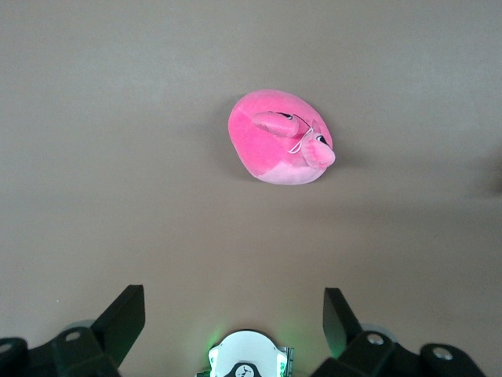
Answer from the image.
The distance separating the pink toy at pixel [280, 137] from the fingertips is 0.300 meters.
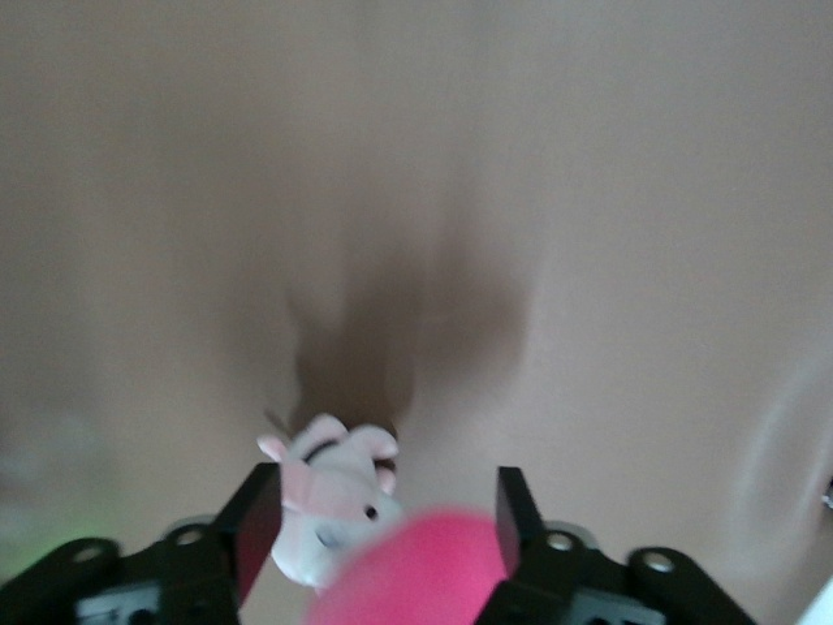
The distance separating the pink toy at pixel [417, 573] from the fingertips is 0.097 meters.
